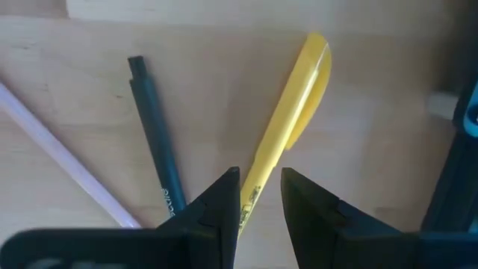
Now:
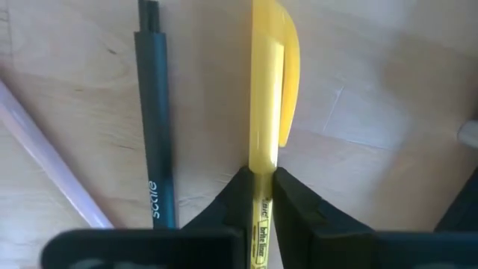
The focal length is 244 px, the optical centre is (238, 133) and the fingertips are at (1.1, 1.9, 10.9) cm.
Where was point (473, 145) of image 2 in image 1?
[444, 114]
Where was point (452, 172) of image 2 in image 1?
[432, 142]
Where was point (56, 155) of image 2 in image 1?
[84, 170]
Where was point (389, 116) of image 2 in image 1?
[355, 102]
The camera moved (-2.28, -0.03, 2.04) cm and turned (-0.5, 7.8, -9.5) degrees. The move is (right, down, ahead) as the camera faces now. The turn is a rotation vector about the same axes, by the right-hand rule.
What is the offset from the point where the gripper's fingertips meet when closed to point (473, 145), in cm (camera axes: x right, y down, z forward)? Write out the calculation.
In image 1: (444, 114)
Lens distortion: small
Corrected for the turn = (444, 114) rotated by (0.5, -7.8, 9.5) degrees = (393, 142)
Disparity in x = 393 - 473 = -80 px
Pixels from centre = 393 - 238 = 155 px
Depth = (focal length * move right - pixels from centre * move ahead) / disparity = (244 * (-2.28) - 155 * 2.04) / (-80) = (-556.32 - 316.2) / (-80) = -872.52 / (-80) = 10.9 cm
Right of the camera ≈ 10.7 cm
Down from the camera ≈ 0.5 cm
Offset = (right, down, depth) - fingertips = (10.7, 0.5, 10.9) - (1.1, 1.9, 10.9) = (9.6, -1.4, 0.0) cm
Between the fingers? no
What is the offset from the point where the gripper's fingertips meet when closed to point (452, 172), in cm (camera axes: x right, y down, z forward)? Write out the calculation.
In image 1: (432, 142)
Lens distortion: small
Corrected for the turn = (432, 142) rotated by (0.5, -7.8, 9.5) degrees = (379, 166)
Disparity in x = 379 - 452 = -73 px
Pixels from centre = 379 - 238 = 141 px
Depth = (focal length * move right - pixels from centre * move ahead) / disparity = (244 * (-2.28) - 141 * 2.04) / (-73) = (-556.32 - 287.64) / (-73) = -843.96 / (-73) = 11.6 cm
Right of the camera ≈ 10.4 cm
Down from the camera ≈ 1.9 cm
Offset = (right, down, depth) - fingertips = (10.4, 1.9, 11.6) - (1.1, 1.9, 10.9) = (9.3, 0.0, 0.7) cm
Between the fingers? no
